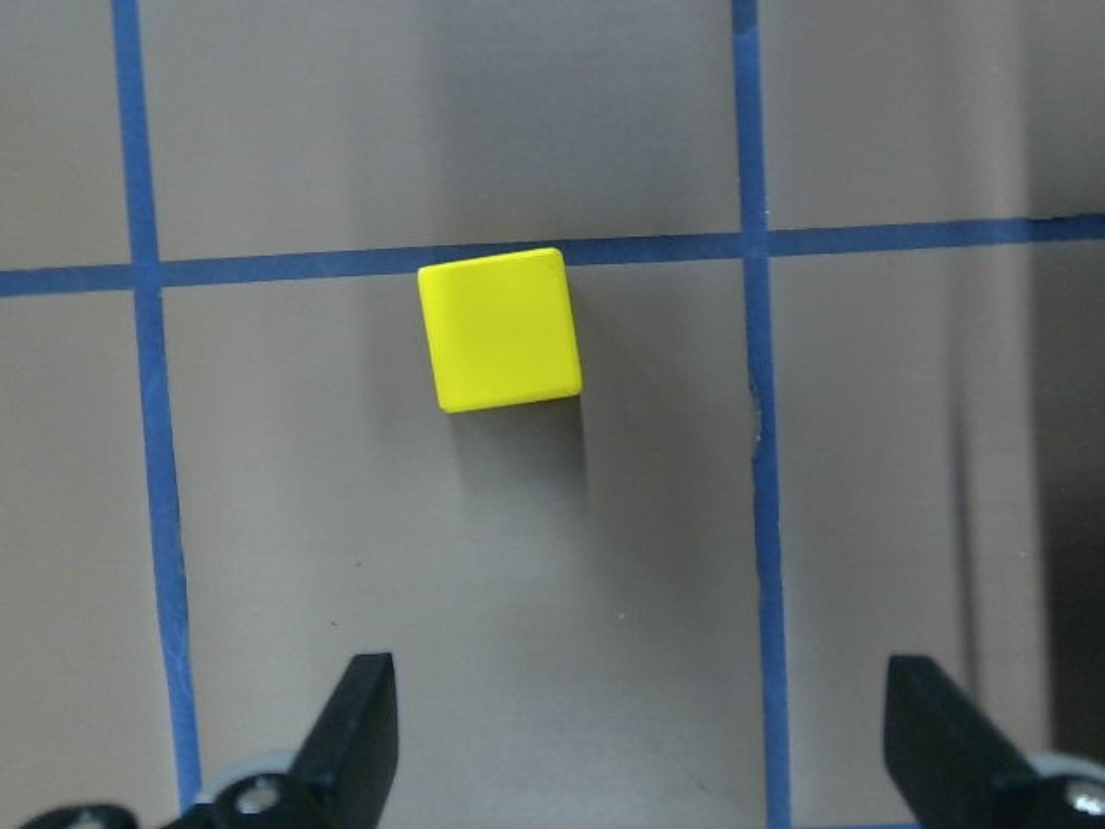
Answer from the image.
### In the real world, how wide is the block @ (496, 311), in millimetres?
49 millimetres wide.

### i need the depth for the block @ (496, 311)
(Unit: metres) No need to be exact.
0.27 metres, roughly.

